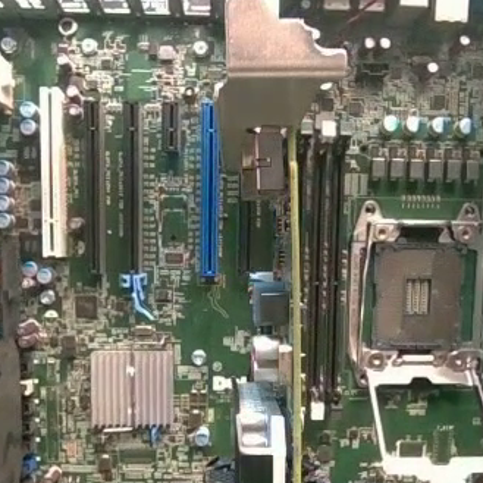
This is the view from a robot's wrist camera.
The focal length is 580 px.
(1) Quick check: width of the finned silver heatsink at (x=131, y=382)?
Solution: About 44 mm
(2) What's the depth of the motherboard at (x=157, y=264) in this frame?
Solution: About 315 mm
